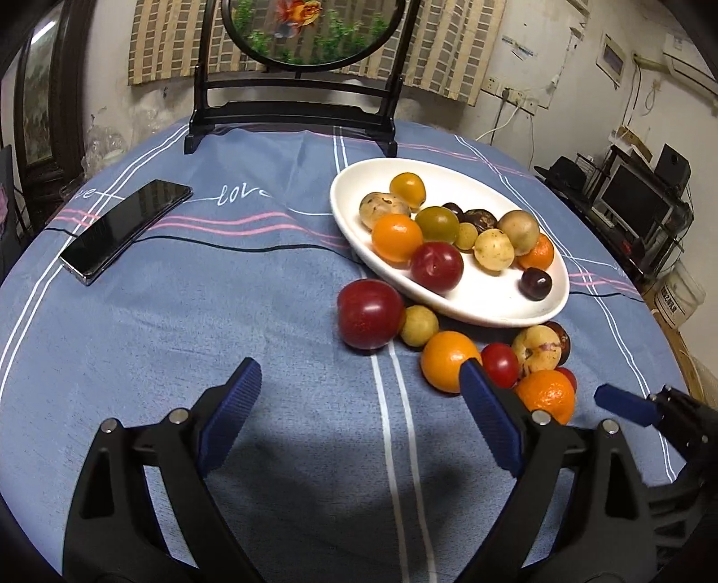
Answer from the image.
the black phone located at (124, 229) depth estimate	0.183 m
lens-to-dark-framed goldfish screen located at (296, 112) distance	0.403 m
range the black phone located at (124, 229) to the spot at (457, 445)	0.313 m
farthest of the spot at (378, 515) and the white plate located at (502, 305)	the white plate located at (502, 305)
